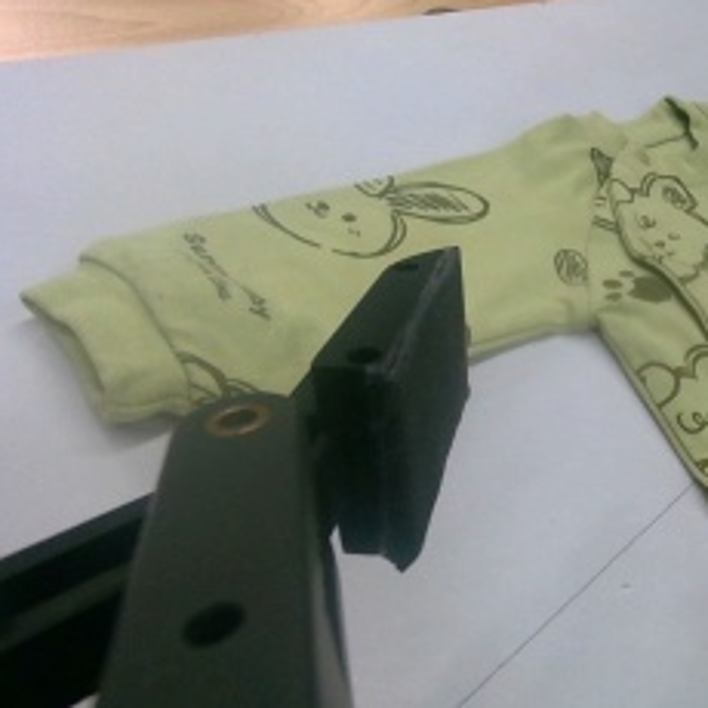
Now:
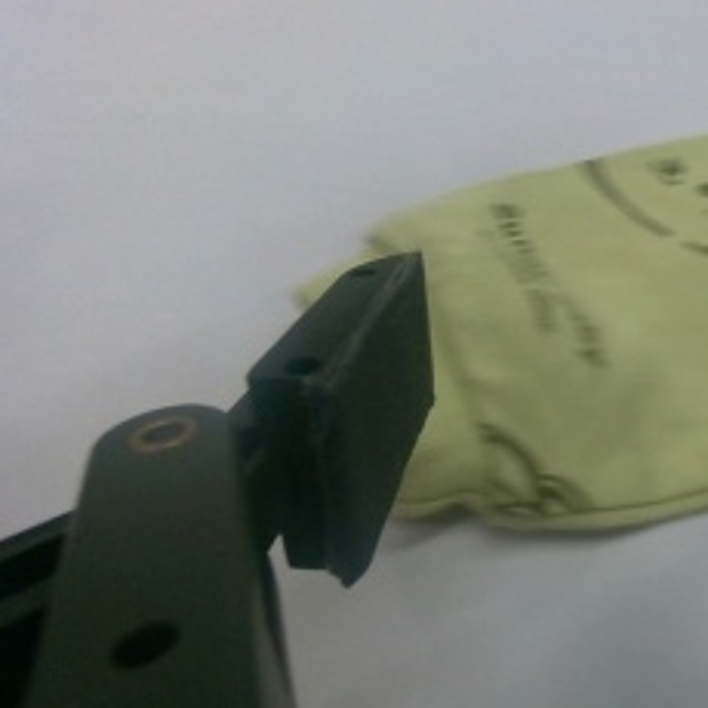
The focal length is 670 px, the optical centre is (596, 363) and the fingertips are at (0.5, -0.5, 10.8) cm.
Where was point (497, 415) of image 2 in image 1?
[190, 348]
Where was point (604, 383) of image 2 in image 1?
[270, 326]
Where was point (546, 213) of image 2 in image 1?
[225, 238]
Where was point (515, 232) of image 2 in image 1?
[202, 251]
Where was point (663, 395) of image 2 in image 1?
[316, 334]
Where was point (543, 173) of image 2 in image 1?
[223, 214]
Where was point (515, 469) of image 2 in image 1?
[205, 375]
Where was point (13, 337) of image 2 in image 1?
out of view
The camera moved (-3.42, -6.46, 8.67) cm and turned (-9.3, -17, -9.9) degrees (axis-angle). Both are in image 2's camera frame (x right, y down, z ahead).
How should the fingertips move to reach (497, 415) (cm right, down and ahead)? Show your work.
In image 1: (190, 348)
Lens distortion: small
Without the rotation = (190, 348) rotated by (9.3, 17, 9.9) degrees = (436, 199)
Disparity in y = 199 - 415 = -216 px
Pixels from centre = 199 - 363 = -164 px
Depth = (focal length * move down - pixels from centre * move ahead) / disparity = (670 * (-6.46) - (-164) * 8.67) / (-216) = (-4328.2 - (-1421.88)) / (-216) = -2906.32 / (-216) = 13.5 cm
Right of the camera = (x - centre x) * depth / focal length = (497 - 596) * 13.5 / 670 = -2.0 cm
Down from the camera = (y - centre y) * depth / focal length = (415 - 363) * 13.5 / 670 = 1.0 cm
From the fingertips = (right, down, depth) - fingertips = (-2.0, 1.0, 13.5) - (0.5, -0.5, 10.8) = (-2.5, 1.5, 2.7) cm
Would the fingertips close on that exact spot? no
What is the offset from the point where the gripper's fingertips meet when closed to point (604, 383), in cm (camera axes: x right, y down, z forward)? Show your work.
In image 1: (270, 326)
Lens distortion: small
Without the rotation = (270, 326) rotated by (9.3, 17, 9.9) degrees = (504, 187)
Disparity in y = 187 - 383 = -196 px
Pixels from centre = 187 - 363 = -176 px
Depth = (focal length * move down - pixels from centre * move ahead) / disparity = (670 * (-6.46) - (-176) * 8.67) / (-196) = (-4328.2 - (-1525.92)) / (-196) = -2802.28 / (-196) = 14.3 cm
Right of the camera = (x - centre x) * depth / focal length = (604 - 596) * 14.3 / 670 = 0.2 cm
Down from the camera = (y - centre y) * depth / focal length = (383 - 363) * 14.3 / 670 = 0.4 cm
From the fingertips = (right, down, depth) - fingertips = (0.2, 0.4, 14.3) - (0.5, -0.5, 10.8) = (-0.3, 0.9, 3.5) cm
Would the fingertips close on that exact spot? no
